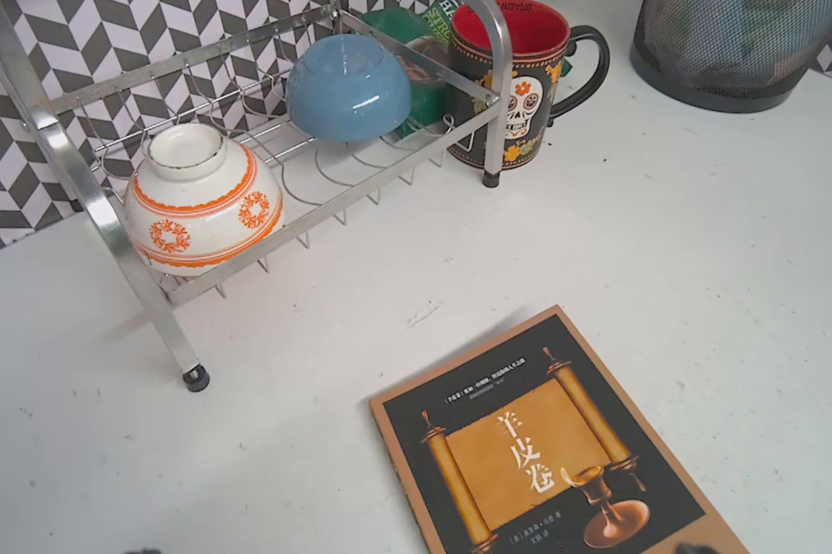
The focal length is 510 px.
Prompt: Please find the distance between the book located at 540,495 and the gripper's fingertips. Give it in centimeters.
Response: About 25.3 cm.

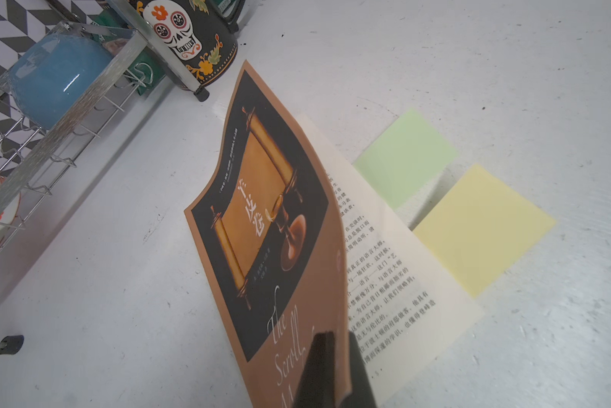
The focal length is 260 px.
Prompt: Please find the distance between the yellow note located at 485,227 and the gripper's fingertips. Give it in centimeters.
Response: About 13.8 cm.

